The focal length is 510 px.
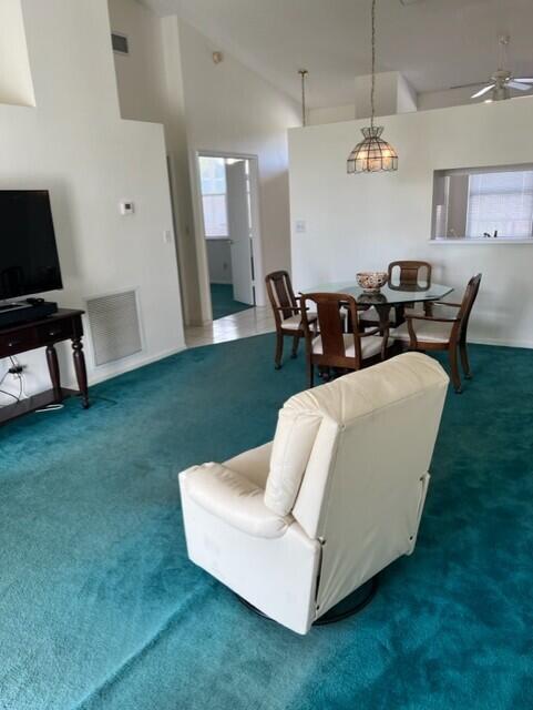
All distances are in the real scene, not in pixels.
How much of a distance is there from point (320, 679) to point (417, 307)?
407 cm

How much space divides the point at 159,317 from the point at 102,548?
308 cm

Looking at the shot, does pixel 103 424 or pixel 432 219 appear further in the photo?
pixel 432 219

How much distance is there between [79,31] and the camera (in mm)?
3994

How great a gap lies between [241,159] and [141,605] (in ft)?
20.4

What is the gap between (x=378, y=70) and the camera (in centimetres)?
621

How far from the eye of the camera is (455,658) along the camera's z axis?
65.6 inches

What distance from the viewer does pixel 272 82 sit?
23.9 ft

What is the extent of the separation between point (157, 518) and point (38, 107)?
313 cm

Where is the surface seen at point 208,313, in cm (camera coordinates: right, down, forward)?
(-75, -54, 667)

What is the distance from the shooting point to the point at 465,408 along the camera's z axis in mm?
3598

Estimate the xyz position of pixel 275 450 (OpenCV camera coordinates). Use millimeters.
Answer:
(26, 279, 1492)

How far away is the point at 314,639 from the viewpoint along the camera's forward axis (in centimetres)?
175

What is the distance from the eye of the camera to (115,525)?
8.05 feet

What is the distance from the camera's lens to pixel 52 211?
13.0 feet

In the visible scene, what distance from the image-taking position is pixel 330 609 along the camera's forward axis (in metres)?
1.88

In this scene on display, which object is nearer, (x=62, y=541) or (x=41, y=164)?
(x=62, y=541)

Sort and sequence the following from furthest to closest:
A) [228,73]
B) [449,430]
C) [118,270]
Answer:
[228,73]
[118,270]
[449,430]

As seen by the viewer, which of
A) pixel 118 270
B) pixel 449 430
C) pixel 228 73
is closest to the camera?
pixel 449 430

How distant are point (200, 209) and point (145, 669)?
541 centimetres

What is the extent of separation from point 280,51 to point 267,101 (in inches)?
45.2

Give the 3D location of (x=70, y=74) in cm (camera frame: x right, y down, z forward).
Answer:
(-152, -217, 398)
